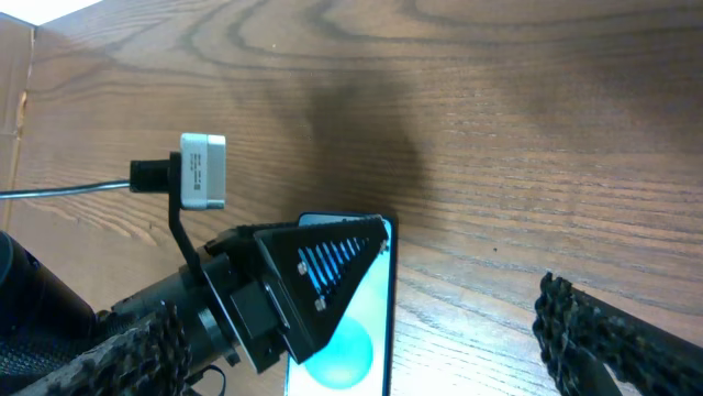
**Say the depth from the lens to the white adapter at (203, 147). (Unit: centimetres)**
~19.8 cm

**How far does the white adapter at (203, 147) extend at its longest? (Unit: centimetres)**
~4.2 cm

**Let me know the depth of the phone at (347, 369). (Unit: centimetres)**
~27.2 cm

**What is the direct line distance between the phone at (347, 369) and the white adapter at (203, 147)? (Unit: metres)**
~0.193 m

